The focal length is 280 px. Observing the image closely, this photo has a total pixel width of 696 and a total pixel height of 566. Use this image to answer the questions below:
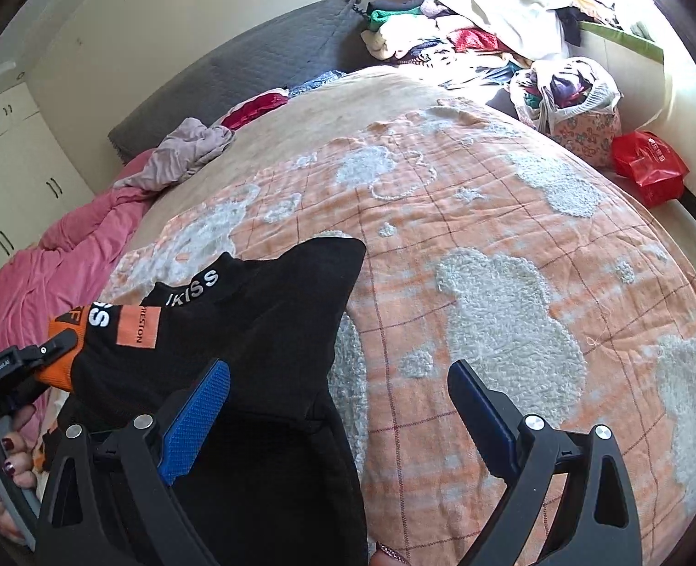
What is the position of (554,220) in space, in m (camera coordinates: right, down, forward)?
(0.187, -0.057, 0.200)

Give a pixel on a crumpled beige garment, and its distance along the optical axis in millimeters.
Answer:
(189, 145), 922 millimeters

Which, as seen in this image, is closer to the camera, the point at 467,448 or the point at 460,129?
the point at 467,448

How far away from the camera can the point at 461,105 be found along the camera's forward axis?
43.8 centimetres

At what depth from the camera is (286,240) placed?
0.329 metres

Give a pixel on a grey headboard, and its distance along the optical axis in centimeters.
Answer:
(258,57), 134.2 centimeters

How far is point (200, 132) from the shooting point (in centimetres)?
96.0

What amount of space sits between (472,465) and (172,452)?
0.466ft

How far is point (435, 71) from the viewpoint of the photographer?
3.372 ft

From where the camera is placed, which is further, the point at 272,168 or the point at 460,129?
the point at 272,168

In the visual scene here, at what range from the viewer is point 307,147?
56.6 cm

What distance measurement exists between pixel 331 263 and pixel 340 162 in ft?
0.831

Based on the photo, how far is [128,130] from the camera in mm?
1463

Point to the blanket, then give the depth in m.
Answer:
[501,278], 0.189 m

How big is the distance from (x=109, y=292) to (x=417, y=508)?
2.267 ft

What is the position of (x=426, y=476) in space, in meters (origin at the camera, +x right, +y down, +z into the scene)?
(0.044, 0.106, 0.124)

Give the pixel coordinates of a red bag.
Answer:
(649, 165)

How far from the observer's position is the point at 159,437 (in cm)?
5.9

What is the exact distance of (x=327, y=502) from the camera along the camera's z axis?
0.411ft

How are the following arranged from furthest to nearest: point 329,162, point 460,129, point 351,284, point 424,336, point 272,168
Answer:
point 272,168 → point 329,162 → point 460,129 → point 351,284 → point 424,336

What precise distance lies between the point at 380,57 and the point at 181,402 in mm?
1842

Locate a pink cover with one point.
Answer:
[65, 255]
